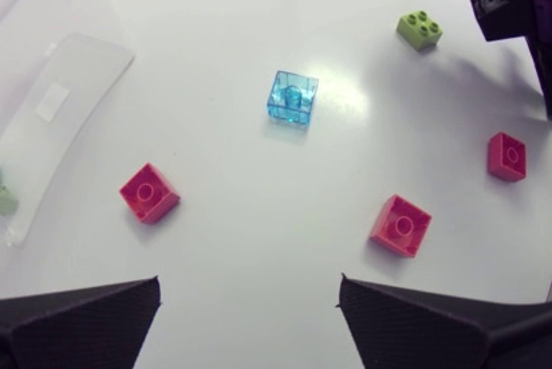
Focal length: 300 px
Can the hand, opened 5 centimeters, get around the red square brick @ (150, 193)?
(A) Yes (B) No
Answer:
A
